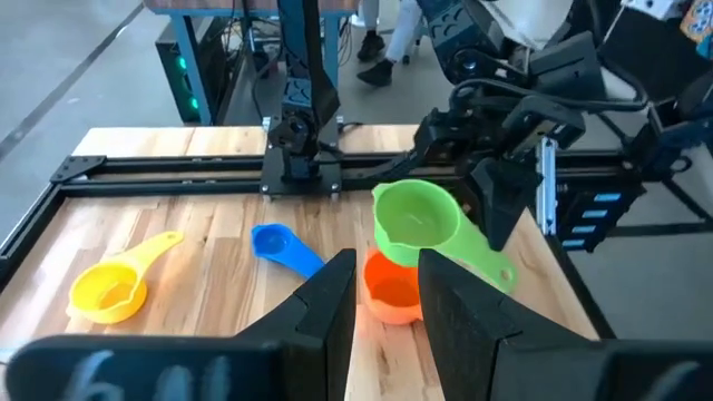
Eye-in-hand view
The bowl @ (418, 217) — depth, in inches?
14.2in.
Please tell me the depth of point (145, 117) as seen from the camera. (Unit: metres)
2.296m.
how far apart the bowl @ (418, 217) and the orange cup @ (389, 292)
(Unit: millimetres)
135mm.
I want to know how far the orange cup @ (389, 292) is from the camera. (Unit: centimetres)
45.1cm.
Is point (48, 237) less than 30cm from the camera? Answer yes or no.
No.
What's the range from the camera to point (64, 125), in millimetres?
2210mm.
